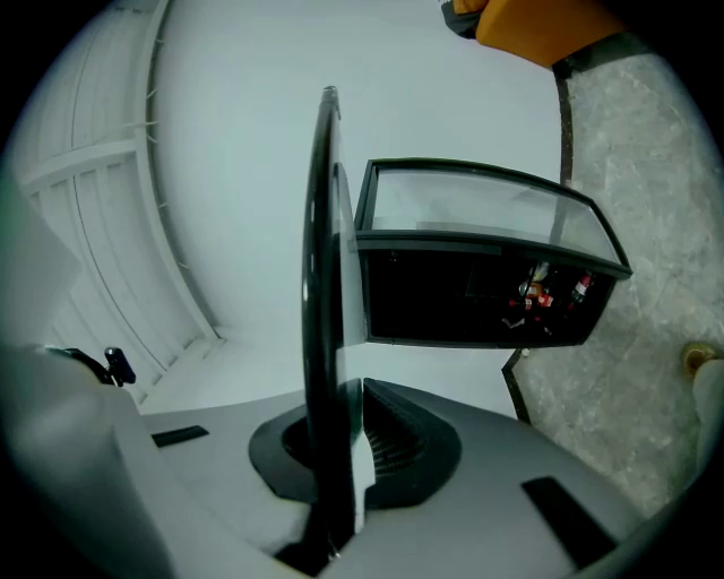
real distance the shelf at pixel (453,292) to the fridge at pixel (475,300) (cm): 11.1
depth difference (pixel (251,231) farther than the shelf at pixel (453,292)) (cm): 12.4
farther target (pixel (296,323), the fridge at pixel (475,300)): pixel (296,323)
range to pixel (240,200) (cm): 78.1
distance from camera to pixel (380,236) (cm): 36.5
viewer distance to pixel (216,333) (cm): 148.7
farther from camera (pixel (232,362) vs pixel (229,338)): pixel (229,338)
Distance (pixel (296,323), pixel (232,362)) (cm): 80.4
